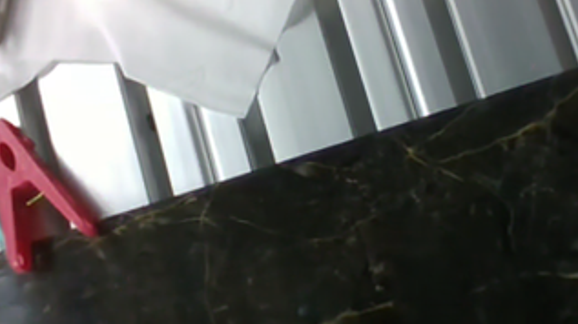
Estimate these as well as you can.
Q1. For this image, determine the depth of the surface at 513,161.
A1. I'd estimate 11.5 inches.

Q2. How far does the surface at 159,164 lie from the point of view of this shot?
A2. The surface at 159,164 sits about 12.3 inches away.

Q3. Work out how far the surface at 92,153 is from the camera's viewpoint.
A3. Roughly 12.5 inches.

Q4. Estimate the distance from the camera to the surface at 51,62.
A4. It's roughly 12.8 inches from the lens.

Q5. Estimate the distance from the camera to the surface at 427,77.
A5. I'd say 12.0 inches.

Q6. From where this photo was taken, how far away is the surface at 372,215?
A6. About 11.7 inches.

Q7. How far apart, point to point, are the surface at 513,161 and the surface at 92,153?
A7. Around 6.2 inches, point to point.

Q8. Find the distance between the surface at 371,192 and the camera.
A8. 11.7 inches from the camera.

